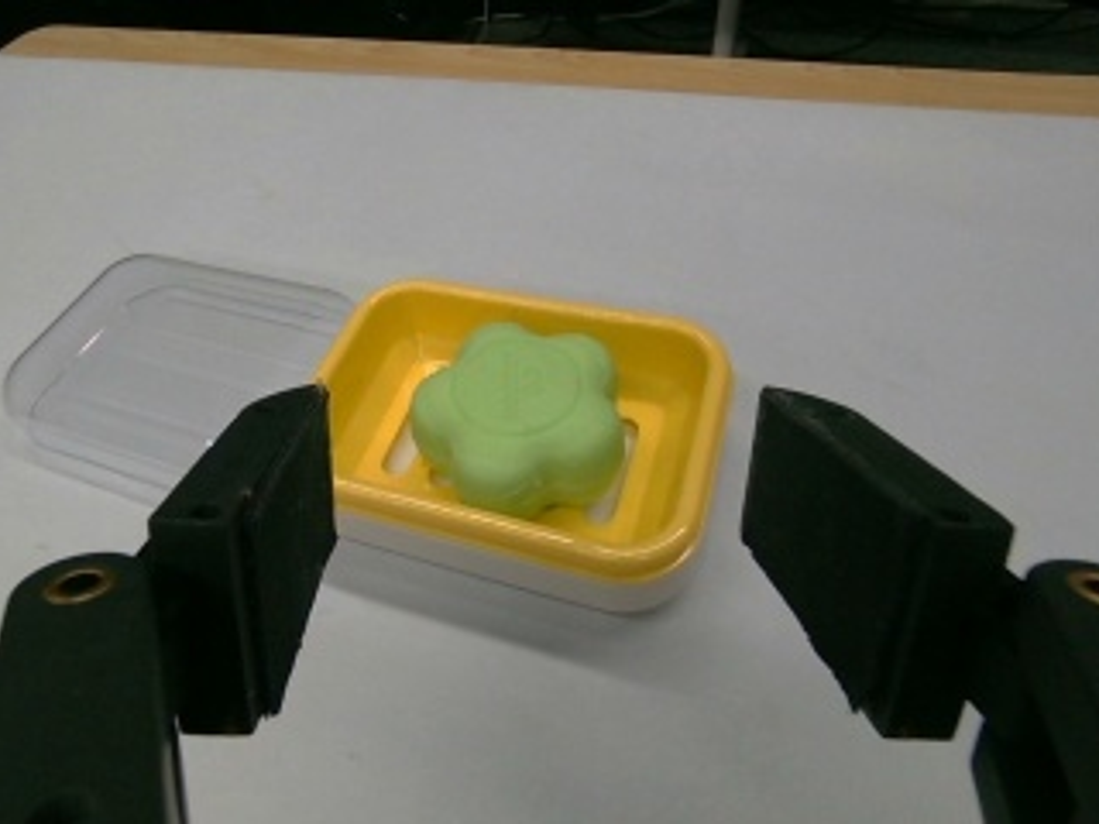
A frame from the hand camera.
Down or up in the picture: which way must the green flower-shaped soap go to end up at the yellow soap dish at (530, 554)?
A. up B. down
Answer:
B.
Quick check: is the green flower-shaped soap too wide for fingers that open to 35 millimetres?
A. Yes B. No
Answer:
A.
